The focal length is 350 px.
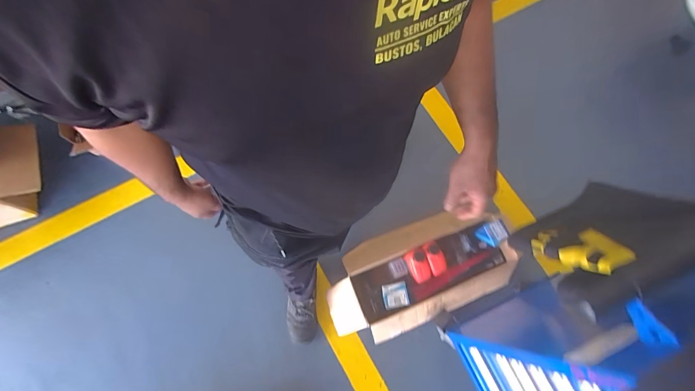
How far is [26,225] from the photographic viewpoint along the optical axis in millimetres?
1554

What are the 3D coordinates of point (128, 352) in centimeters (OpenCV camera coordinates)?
(-89.5, 64.1, 145.0)

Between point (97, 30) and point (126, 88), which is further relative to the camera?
point (126, 88)

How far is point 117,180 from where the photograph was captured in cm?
163.4

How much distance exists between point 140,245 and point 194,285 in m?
0.30

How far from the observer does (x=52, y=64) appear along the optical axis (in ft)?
0.72

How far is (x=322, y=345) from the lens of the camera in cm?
157.4

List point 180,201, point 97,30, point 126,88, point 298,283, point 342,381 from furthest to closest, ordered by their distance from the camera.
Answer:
point 342,381
point 298,283
point 180,201
point 126,88
point 97,30

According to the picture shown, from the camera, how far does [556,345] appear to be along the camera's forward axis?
120.3cm

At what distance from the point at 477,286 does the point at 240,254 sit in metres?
1.07

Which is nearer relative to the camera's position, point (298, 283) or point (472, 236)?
point (298, 283)

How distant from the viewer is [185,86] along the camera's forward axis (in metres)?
0.24

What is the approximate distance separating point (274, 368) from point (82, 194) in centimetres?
115.1

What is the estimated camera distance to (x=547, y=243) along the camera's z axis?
665mm

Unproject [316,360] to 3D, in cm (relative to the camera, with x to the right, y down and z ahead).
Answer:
(-13.6, 71.6, 153.3)

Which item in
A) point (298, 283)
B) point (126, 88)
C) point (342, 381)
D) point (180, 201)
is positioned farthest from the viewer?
point (342, 381)

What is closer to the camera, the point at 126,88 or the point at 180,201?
the point at 126,88

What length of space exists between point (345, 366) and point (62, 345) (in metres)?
1.16

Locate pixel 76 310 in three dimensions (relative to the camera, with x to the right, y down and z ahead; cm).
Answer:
(-112.8, 48.0, 147.3)

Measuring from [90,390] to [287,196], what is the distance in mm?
1526

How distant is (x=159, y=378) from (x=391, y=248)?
105.1 cm

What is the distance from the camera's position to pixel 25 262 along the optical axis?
149.1 cm

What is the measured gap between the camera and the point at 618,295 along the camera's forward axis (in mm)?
508
